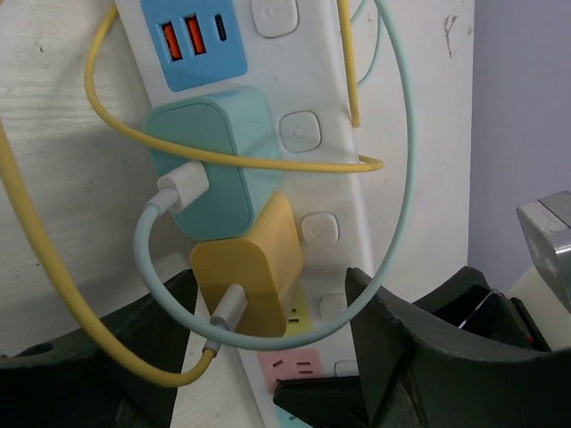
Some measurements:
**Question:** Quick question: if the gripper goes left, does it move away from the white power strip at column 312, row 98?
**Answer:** Yes.

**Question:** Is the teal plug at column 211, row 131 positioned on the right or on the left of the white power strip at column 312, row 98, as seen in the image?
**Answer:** Left.

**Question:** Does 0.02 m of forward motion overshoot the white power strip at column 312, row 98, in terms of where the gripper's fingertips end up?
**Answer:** No.

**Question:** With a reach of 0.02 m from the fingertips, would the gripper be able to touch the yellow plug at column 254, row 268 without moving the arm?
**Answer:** No.

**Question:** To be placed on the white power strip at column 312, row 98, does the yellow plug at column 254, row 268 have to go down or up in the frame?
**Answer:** Up.

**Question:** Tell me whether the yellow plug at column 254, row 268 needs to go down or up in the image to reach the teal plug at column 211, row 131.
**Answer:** Up.

